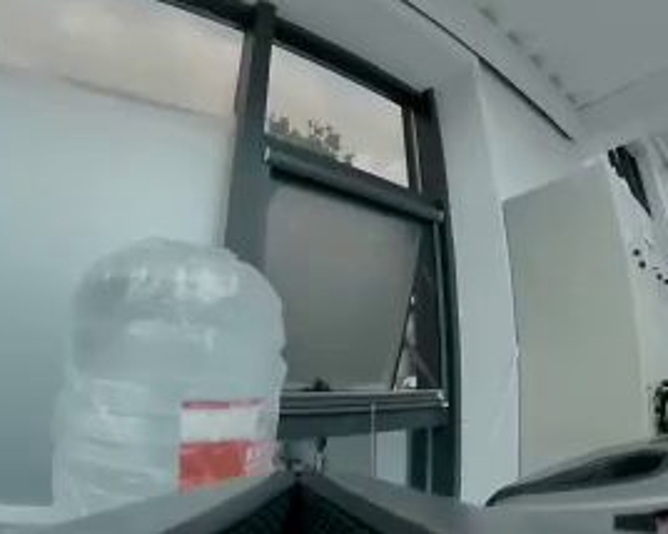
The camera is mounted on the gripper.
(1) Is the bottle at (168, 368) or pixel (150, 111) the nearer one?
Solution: bottle at (168, 368)
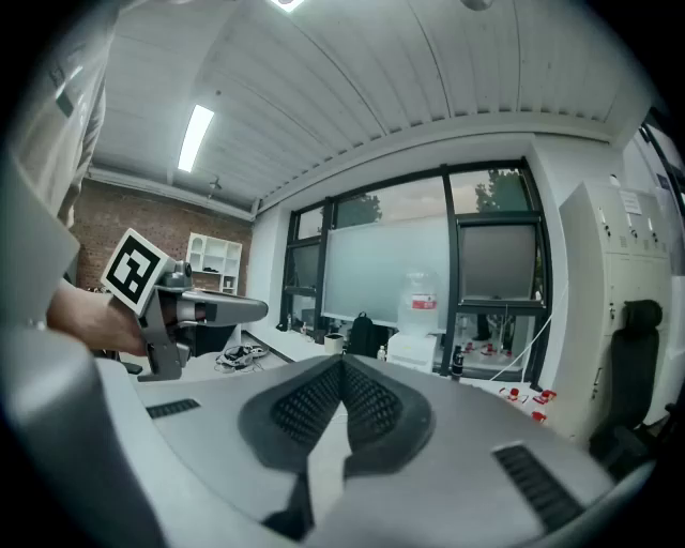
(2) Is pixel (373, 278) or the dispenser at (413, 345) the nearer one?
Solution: dispenser at (413, 345)
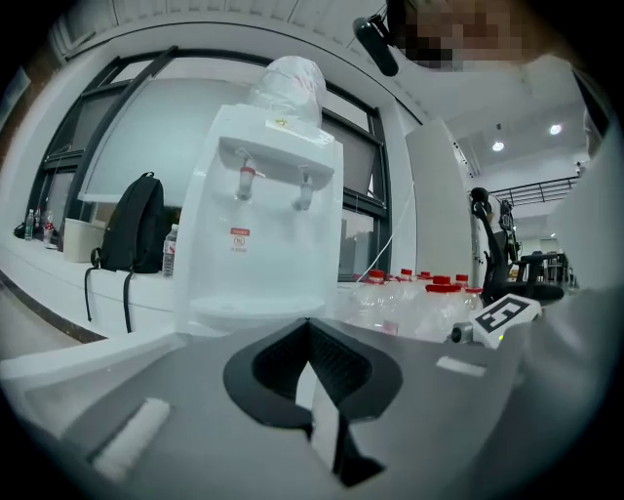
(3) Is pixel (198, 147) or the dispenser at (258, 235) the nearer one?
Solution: dispenser at (258, 235)
